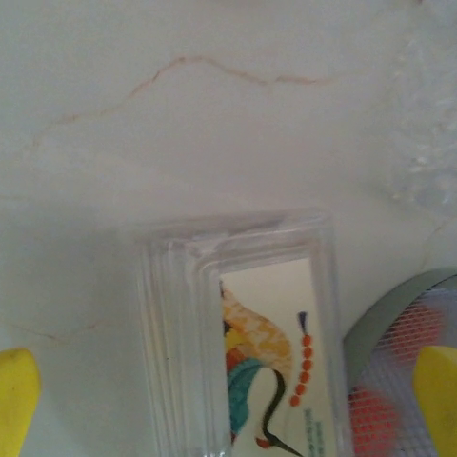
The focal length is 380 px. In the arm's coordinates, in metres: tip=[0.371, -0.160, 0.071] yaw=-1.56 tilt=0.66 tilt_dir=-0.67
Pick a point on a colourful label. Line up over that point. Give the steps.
Colourful label: pixel (241, 324)
Spot straight below the gripper: (224, 367)
Gap right in the image ≈ 0.001 m
Gap up in the image ≈ 0.012 m
Image right, in the arm's axes = (cos(yaw), sin(yaw)) = (cos(-1.56), sin(-1.56)) = (0.011, -1.000)
Image up, in the arm's axes = (-sin(yaw), cos(yaw)) = (1.000, 0.011)
Move = gap right * image right + gap up * image up = 0.001 * (0.011, -1.000) + 0.012 * (1.000, 0.011) = (0.012, -0.001) m
New position = tip + move = (0.371, -0.160) + (0.012, -0.001) = (0.383, -0.161) m
Distance to move = sqrt(0.012^2 + (-0.001)^2) = 0.012 m
Already lined up (within 0.02 m)? 0.012 < 0.02, so yes
